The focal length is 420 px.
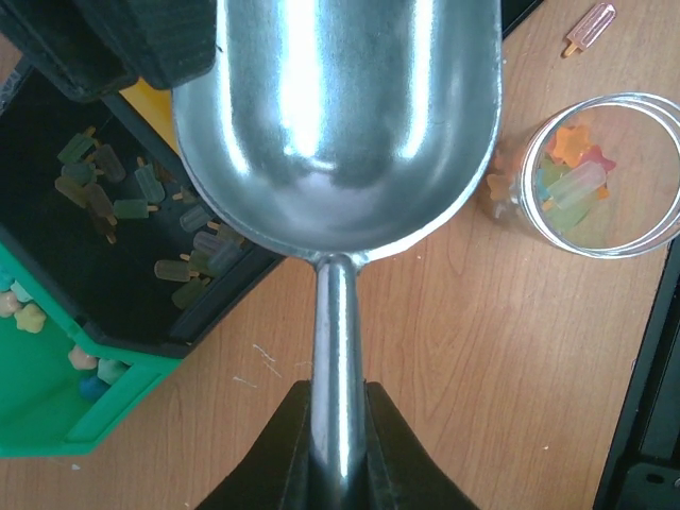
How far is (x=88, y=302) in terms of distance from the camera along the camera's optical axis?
25.7 centimetres

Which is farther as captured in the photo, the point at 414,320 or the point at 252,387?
the point at 252,387

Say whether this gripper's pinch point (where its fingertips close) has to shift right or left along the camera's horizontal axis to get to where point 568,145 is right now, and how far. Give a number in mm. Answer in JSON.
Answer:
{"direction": "right", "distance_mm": 118}

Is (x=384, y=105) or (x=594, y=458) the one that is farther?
(x=594, y=458)

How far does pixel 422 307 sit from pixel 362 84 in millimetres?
201

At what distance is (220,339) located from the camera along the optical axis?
323 millimetres

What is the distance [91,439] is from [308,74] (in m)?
0.329

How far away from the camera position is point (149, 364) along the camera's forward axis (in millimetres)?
285

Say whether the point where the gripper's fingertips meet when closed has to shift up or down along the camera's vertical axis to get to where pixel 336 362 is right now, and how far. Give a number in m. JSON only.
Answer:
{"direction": "up", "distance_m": 0.017}

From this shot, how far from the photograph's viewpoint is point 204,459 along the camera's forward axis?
342mm

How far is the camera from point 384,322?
300mm

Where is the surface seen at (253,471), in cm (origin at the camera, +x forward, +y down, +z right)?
(5.8, 3.0, -1.2)

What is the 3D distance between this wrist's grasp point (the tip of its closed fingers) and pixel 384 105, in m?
0.082

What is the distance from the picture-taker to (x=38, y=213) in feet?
0.919

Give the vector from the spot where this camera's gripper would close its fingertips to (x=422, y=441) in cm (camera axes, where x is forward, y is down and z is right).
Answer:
(21.4, 10.3, 6.4)

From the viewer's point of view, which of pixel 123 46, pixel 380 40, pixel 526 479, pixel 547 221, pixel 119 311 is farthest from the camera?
pixel 526 479

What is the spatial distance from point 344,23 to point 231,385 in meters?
0.282

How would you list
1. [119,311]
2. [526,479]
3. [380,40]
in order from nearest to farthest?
[380,40]
[119,311]
[526,479]

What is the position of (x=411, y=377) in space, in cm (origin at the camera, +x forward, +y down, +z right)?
(30.3, 8.8, 5.5)

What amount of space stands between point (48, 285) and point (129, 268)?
6.6 cm

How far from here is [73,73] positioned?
0.228 ft

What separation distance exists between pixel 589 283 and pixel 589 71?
0.440 ft

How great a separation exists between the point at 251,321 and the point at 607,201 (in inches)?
9.69

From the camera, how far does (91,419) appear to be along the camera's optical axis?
30.5 cm

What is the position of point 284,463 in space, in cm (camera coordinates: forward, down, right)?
(5.9, 3.0, -0.7)

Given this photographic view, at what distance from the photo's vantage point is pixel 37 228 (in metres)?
0.270

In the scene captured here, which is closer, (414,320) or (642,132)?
(642,132)
